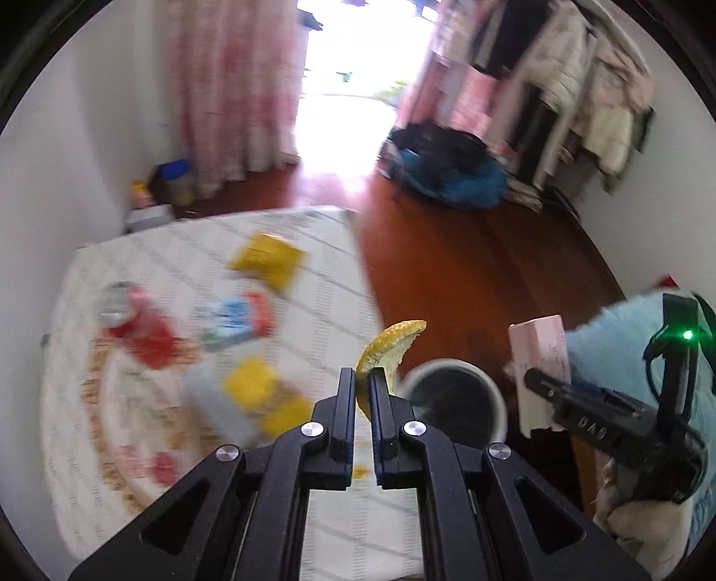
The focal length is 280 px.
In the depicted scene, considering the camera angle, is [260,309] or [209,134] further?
[209,134]

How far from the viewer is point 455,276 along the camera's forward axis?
1009mm

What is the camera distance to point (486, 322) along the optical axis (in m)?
0.926

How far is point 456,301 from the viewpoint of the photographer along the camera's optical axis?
0.950 m

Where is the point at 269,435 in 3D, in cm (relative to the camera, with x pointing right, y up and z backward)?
(-9.3, -13.6, -25.3)

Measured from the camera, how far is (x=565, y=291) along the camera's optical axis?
113.0 cm

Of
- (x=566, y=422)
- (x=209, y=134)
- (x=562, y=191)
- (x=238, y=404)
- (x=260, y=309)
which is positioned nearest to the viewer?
(x=566, y=422)

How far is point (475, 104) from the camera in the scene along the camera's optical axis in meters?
1.059

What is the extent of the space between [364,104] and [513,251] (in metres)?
1.761

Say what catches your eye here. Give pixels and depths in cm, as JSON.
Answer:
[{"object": "yellow snack bag", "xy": [269, 259], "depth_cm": 33.1}, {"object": "white-rimmed trash bin", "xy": [457, 402], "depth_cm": 60.3}, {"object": "milk carton", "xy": [237, 317], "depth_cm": 29.4}, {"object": "white patterned table", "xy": [134, 268], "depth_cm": 32.8}, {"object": "red soda can", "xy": [139, 326], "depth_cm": 20.2}, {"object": "yellow fruit peel", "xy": [390, 350], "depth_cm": 13.7}]

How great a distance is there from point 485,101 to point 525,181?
47.6cm

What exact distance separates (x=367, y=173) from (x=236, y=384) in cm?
125.7

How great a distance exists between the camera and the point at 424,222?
113.8cm

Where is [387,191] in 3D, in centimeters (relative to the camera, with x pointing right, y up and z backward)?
(13.0, 52.5, -120.9)

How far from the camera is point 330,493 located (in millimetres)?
243

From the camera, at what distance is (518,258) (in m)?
1.160

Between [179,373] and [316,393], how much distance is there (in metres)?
0.171

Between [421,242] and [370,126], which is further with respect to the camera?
[370,126]
